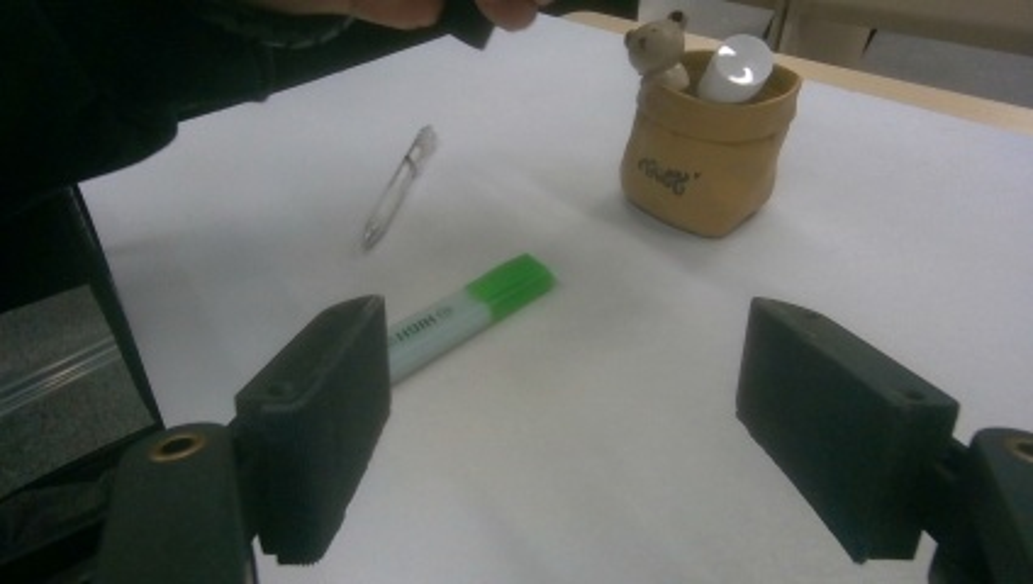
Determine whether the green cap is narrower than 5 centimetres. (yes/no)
yes
